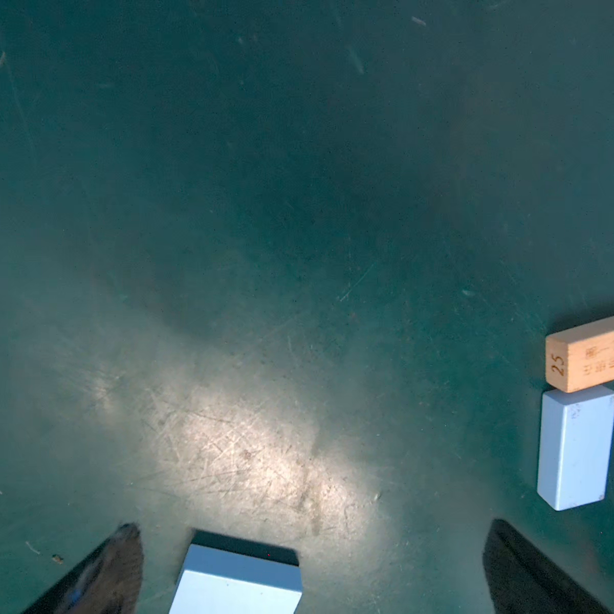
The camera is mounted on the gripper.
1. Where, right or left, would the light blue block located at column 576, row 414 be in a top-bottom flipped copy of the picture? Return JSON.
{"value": "right"}
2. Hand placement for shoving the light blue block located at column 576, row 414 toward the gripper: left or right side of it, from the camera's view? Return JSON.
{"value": "right"}
